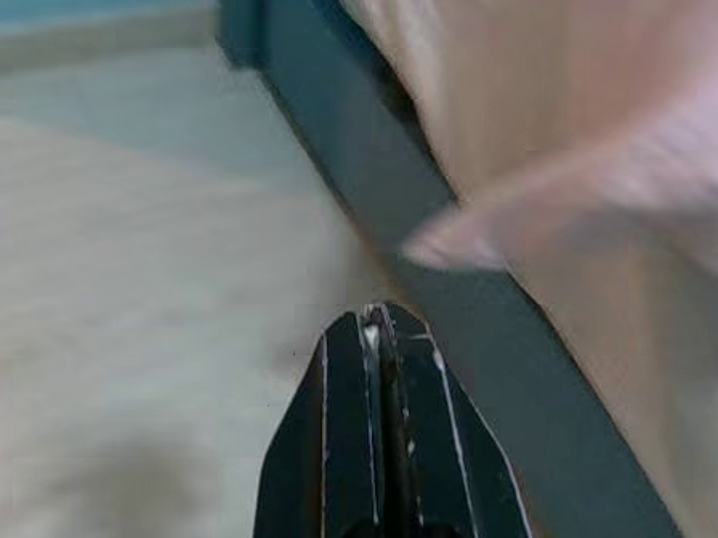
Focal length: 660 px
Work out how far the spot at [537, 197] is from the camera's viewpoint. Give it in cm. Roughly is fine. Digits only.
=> 27
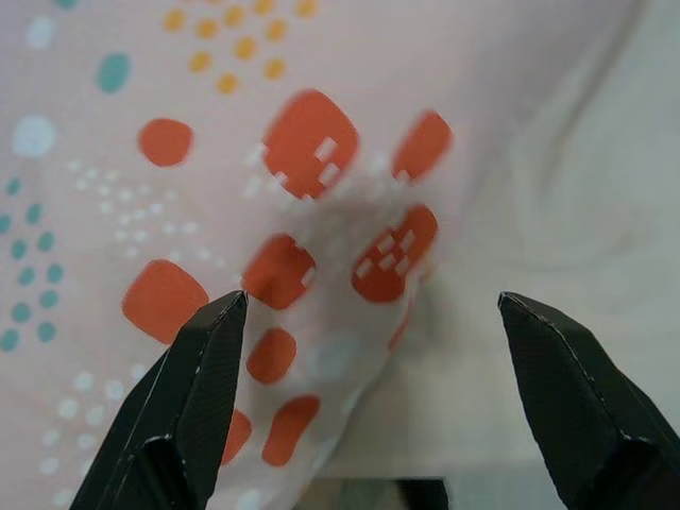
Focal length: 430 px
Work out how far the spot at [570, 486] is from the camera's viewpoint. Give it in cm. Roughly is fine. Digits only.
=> 8
